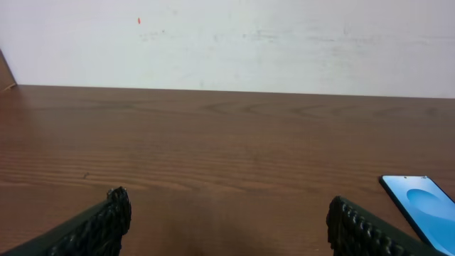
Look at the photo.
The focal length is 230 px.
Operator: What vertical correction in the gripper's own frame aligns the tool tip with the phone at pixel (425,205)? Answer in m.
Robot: down: 0.148 m
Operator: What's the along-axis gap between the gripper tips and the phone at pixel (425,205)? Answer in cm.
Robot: 15.1 cm
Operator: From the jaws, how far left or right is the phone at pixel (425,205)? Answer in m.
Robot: right: 0.255 m
